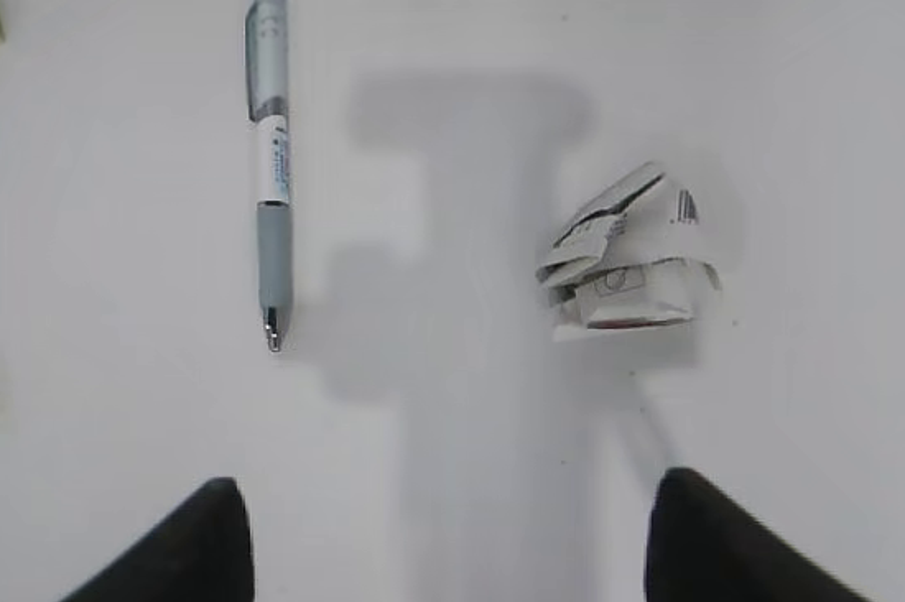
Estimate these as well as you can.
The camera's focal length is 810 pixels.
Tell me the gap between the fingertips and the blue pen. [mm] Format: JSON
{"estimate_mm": 208}
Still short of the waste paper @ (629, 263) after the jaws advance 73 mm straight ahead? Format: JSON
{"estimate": true}
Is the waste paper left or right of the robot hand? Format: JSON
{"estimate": "right"}
